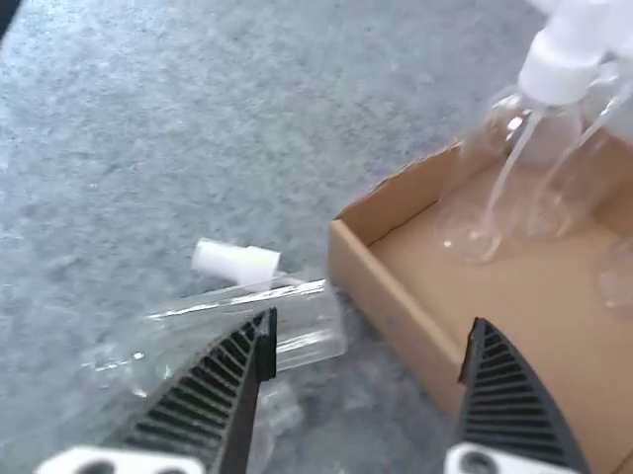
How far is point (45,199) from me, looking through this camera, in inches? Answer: 10.3
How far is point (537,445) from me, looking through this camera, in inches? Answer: 3.1
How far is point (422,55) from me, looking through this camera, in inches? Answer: 13.3
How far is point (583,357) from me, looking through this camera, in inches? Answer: 8.6
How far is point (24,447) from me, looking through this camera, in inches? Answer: 7.7
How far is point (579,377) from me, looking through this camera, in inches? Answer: 8.4
